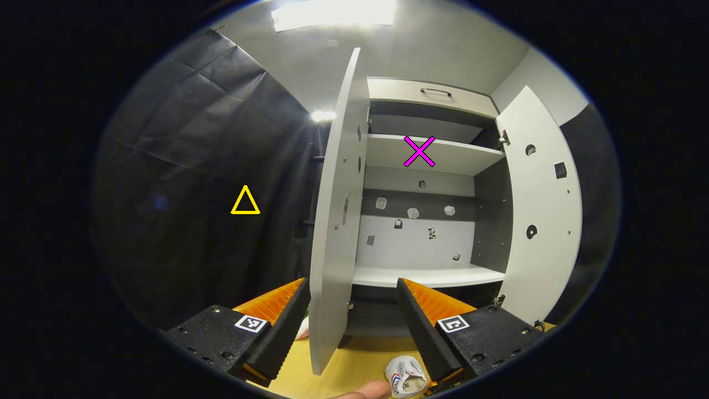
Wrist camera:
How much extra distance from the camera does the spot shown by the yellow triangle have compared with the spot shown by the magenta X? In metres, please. 0.123 m.
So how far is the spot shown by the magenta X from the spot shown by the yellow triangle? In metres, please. 0.729 m.
